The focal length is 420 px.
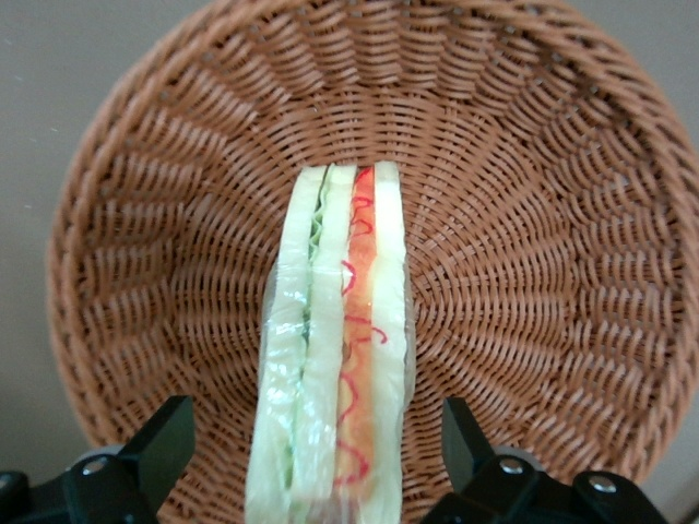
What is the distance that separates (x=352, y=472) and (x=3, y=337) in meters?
0.23

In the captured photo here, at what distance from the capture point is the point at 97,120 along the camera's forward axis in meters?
0.17

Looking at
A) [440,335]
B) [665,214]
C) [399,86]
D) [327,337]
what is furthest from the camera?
[440,335]

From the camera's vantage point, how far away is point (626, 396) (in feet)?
0.67

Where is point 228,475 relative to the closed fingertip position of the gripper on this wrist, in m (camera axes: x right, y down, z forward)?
(-0.054, 0.059, 0.062)

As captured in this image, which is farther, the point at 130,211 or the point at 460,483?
the point at 130,211

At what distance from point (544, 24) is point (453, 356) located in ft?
0.53

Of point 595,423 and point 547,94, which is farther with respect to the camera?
point 595,423

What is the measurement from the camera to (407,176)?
0.22m

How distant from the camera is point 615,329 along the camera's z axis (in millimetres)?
212

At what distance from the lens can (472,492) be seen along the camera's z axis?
0.303 feet

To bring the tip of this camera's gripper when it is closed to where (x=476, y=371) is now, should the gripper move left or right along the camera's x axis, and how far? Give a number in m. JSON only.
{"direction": "right", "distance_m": 0.081}

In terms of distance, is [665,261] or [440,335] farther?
[440,335]

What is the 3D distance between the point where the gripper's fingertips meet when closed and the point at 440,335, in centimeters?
9.1

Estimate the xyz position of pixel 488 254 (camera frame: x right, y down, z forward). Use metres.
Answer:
(0.071, -0.007, 0.222)

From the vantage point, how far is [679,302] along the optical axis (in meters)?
0.19

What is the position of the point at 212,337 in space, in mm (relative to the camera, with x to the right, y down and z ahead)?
(-76, 38, 228)

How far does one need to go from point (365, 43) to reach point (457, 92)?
0.169 ft

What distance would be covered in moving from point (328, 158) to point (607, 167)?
0.431 feet

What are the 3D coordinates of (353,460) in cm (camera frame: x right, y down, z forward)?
(0.0, 5.8, 12.7)

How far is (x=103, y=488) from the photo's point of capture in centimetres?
9.6

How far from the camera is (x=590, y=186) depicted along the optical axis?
20.5 cm

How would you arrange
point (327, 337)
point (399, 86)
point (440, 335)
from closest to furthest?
1. point (327, 337)
2. point (399, 86)
3. point (440, 335)

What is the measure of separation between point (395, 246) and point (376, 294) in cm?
2.4

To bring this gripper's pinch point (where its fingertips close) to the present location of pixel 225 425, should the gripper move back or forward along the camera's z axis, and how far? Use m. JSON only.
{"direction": "forward", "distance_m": 0.070}

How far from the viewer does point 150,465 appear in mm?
117

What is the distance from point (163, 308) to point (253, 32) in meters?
0.14
